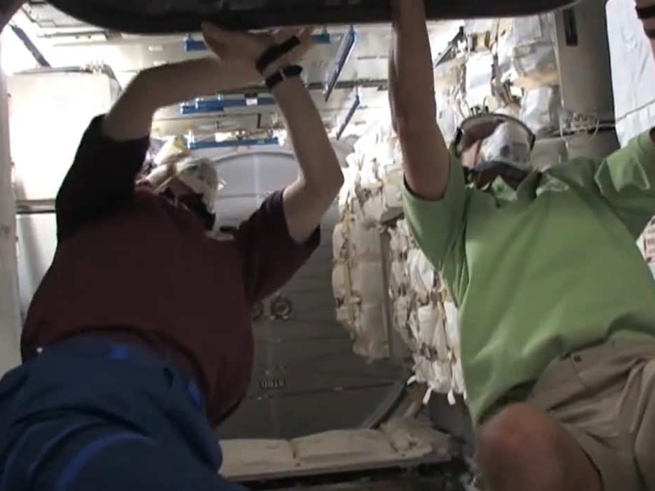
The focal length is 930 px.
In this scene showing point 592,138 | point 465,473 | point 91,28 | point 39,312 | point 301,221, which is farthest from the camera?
point 465,473

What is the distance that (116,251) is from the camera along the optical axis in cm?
142

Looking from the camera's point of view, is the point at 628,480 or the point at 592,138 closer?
the point at 628,480

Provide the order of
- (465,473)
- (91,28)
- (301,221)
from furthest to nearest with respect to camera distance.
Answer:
(465,473) > (91,28) > (301,221)

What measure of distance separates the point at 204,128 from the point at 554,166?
3257mm

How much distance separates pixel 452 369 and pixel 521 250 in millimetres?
1660

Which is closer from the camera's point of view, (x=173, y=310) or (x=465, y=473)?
(x=173, y=310)

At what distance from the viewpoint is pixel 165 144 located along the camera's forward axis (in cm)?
339

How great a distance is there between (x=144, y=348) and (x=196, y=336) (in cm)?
10

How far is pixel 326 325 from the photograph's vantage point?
545 cm

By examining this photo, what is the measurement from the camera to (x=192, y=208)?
1.78 m

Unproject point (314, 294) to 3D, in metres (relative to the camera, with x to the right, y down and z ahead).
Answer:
(-0.07, 0.29, 5.46)

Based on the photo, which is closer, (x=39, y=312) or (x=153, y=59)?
(x=39, y=312)

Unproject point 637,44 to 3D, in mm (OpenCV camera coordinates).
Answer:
(728, -472, 2176)

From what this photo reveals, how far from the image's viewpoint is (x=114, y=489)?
1.05 metres

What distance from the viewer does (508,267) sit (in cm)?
163

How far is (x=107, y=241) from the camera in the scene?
1440mm

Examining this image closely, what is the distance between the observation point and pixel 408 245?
3.92 meters

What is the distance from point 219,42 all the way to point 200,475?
0.62m

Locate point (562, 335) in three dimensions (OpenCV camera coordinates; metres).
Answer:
(0.39, 0.15, 1.54)

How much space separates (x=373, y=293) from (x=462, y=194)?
10.1 ft

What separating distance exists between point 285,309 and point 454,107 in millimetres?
2254

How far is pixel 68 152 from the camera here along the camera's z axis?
3.69 metres
